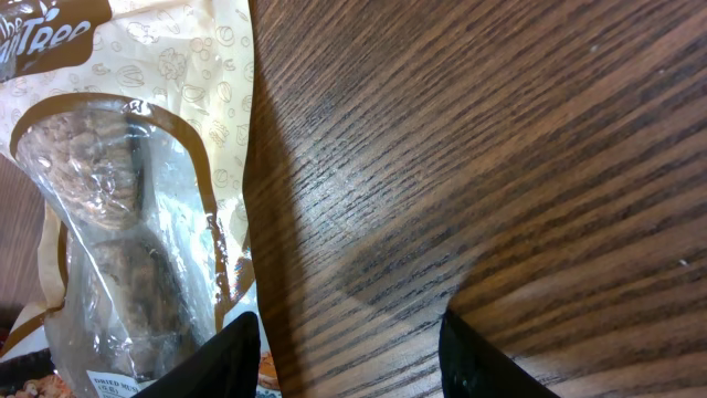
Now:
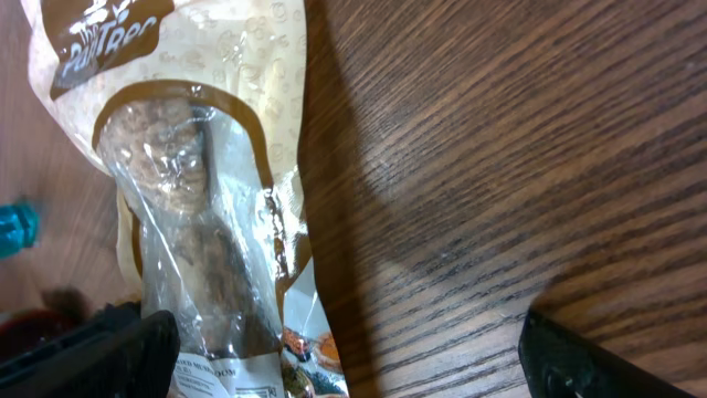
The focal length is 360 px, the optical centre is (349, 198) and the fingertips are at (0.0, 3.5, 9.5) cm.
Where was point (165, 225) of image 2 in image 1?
[90, 239]
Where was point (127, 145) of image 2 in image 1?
[47, 154]
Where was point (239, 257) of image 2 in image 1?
[175, 276]
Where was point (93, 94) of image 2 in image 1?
[12, 98]
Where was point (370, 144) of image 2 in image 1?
[298, 139]
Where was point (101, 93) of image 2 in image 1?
[21, 98]
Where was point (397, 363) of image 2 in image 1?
[342, 366]
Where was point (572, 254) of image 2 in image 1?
[499, 246]
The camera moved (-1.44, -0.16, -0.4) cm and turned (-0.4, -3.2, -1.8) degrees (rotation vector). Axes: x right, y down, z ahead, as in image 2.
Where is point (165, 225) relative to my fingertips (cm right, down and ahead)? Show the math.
Same point in image 1: (90, 239)
Lens distortion: small
Without the rotation = (90, 239) rotated by (0.4, 3.2, 1.8) degrees = (118, 227)
Parallax in x = 118 - 165 = -47 px
Pixels from centre = 118 - 349 = -231 px
Depth = (focal length * move right - pixels from centre * move ahead) / parallax = (360 * (-1.44) - (-231) * (-0.4)) / (-47) = (-518.4 - 92.4) / (-47) = -610.8 / (-47) = 13.0 cm
Right of the camera = (x - centre x) * depth / focal length = (165 - 349) * 13.0 / 360 = -6.6 cm
Down from the camera = (y - centre y) * depth / focal length = (225 - 198) * 13.0 / 360 = 1.0 cm
From the fingertips = (right, down, depth) - fingertips = (-6.6, 1.0, 13.0) - (0.0, 3.5, 9.5) = (-6.6, -2.5, 3.5) cm
Between the fingers? no
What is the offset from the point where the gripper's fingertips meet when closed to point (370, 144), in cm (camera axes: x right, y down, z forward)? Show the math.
Same point in image 1: (298, 139)
Lens distortion: small
Without the rotation = (298, 139) rotated by (0.4, 3.2, 1.8) degrees = (320, 136)
Parallax in x = 320 - 370 = -50 px
Pixels from centre = 320 - 349 = -29 px
Depth = (focal length * move right - pixels from centre * move ahead) / parallax = (360 * (-1.44) - (-29) * (-0.4)) / (-50) = (-518.4 - 11.6) / (-50) = -530 / (-50) = 10.6 cm
Right of the camera = (x - centre x) * depth / focal length = (370 - 349) * 10.6 / 360 = 0.6 cm
Down from the camera = (y - centre y) * depth / focal length = (144 - 198) * 10.6 / 360 = -1.6 cm
From the fingertips = (right, down, depth) - fingertips = (0.6, -1.6, 10.6) - (0.0, 3.5, 9.5) = (0.6, -5.1, 1.1) cm
Between the fingers? no
